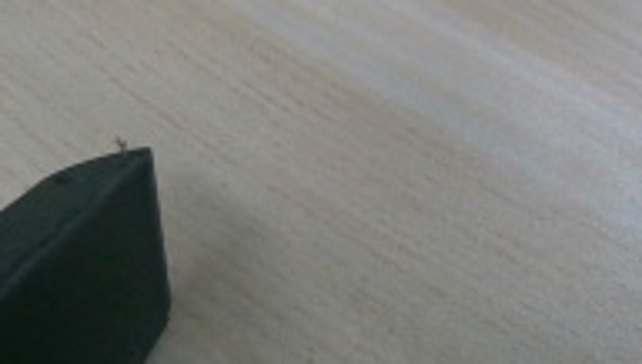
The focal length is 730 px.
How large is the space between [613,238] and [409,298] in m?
0.030

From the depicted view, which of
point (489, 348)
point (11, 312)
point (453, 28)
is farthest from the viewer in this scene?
point (453, 28)

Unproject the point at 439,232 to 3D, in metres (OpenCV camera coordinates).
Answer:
(0.017, 0.007, 0.103)

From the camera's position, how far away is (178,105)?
117 mm

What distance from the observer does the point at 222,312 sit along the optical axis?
0.103 meters

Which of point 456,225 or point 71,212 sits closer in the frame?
point 71,212

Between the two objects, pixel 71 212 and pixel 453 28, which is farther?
pixel 453 28

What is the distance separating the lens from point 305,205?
0.107 meters

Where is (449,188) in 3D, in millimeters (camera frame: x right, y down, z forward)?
(19, 1, 105)

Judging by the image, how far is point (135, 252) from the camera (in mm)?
82

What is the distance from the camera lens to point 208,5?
0.408ft

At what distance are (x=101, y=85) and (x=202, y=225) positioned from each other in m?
0.030

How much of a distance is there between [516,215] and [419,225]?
1.4 cm

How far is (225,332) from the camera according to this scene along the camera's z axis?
0.333 feet

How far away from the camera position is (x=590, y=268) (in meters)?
0.097

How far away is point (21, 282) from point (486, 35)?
7.8 cm

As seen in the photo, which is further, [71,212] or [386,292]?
[386,292]

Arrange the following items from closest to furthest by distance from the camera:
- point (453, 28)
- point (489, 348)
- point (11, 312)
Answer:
point (11, 312) → point (489, 348) → point (453, 28)

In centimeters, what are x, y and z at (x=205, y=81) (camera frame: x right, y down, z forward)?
(-1.8, -1.6, 11.8)

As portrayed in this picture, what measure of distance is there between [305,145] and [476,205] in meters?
0.027

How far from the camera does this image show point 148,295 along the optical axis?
85 millimetres

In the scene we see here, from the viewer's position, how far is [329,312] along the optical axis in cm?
10.1

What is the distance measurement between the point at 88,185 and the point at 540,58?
0.070m
